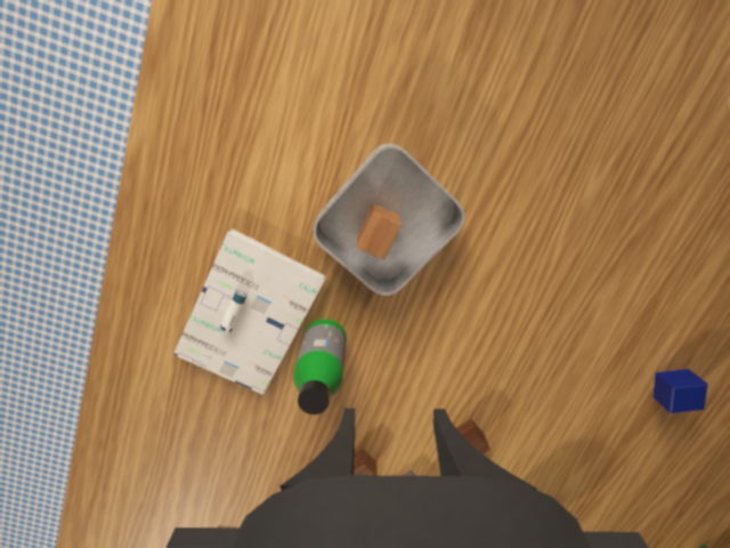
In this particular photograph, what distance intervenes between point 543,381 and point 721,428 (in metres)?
0.251

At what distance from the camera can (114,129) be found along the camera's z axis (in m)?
1.186

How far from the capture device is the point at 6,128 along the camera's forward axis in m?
1.187

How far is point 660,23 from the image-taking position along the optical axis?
421 mm

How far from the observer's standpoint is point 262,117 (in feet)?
1.481

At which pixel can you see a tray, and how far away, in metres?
[399, 198], 0.475 metres

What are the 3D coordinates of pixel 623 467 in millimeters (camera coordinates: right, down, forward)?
(350, 262, 595)

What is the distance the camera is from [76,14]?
1.097m

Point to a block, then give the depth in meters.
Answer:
(379, 232), 0.437 meters

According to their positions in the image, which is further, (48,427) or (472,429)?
(48,427)

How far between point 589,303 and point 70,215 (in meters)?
1.357

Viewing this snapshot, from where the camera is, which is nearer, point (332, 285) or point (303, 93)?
point (303, 93)

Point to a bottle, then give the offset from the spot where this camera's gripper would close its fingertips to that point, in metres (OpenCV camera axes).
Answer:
(319, 365), offset (-0.055, 0.041, 0.279)

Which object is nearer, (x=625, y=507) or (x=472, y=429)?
(x=472, y=429)

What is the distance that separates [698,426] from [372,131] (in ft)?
1.846

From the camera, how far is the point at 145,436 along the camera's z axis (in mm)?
583

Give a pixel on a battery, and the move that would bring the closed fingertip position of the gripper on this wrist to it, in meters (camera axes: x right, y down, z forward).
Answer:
(233, 311), offset (-0.158, -0.008, 0.337)

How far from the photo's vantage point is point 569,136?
45.6cm

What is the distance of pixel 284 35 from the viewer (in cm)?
42.7

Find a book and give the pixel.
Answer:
(260,314)

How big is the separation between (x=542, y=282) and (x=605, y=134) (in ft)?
0.556

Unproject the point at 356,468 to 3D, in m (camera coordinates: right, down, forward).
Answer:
(-0.011, 0.250, 0.564)
